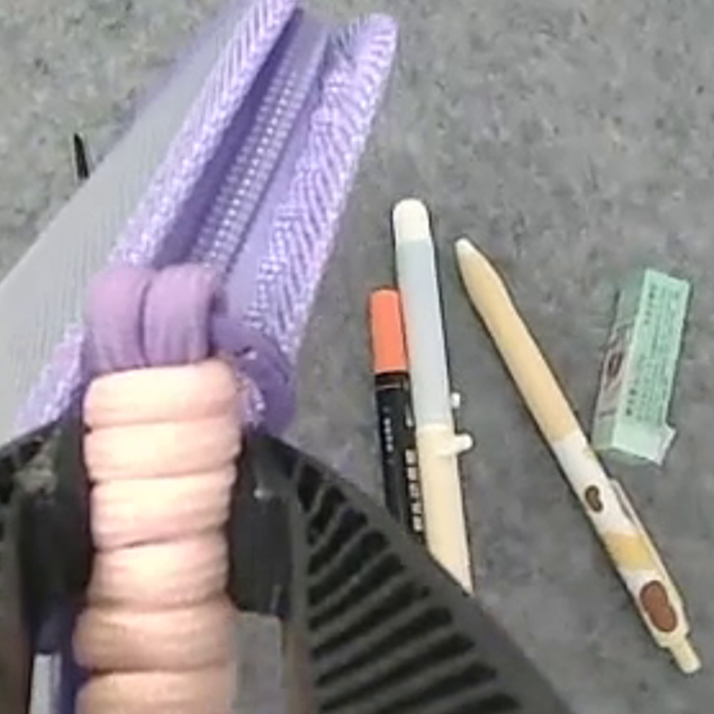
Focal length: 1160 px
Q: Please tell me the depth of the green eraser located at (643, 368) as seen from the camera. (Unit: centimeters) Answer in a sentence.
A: The estimated depth of the green eraser located at (643, 368) from the camera is 34.9 centimeters.
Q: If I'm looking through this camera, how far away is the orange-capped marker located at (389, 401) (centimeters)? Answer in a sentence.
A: The range from the camera to the orange-capped marker located at (389, 401) is 34.1 centimeters.
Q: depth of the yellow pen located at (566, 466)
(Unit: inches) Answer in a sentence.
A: The yellow pen located at (566, 466) has a depth from the camera of 13.7 inches.
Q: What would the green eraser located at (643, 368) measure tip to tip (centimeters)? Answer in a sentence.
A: In the real world, the longest dimension of the green eraser located at (643, 368) is about 6.0 centimeters.
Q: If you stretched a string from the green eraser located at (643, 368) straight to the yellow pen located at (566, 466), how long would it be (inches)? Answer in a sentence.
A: The Euclidean distance from the green eraser located at (643, 368) to the yellow pen located at (566, 466) measures 1.5 inches.
